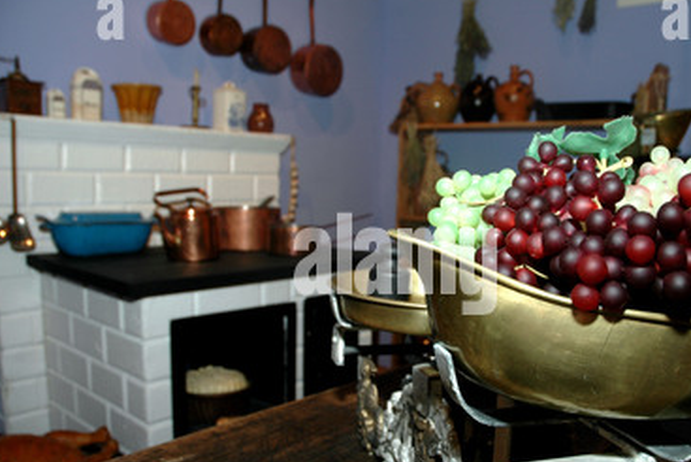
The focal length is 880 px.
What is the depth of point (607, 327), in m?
0.751
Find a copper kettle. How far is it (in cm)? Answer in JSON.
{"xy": [189, 225], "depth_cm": 258.7}
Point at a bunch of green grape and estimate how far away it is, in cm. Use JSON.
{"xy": [466, 208], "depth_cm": 96.3}
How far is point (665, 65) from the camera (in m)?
3.265
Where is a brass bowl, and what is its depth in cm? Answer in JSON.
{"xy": [582, 346], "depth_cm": 75.8}
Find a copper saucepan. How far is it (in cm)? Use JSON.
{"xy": [247, 227], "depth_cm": 297.5}
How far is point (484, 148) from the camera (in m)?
3.888
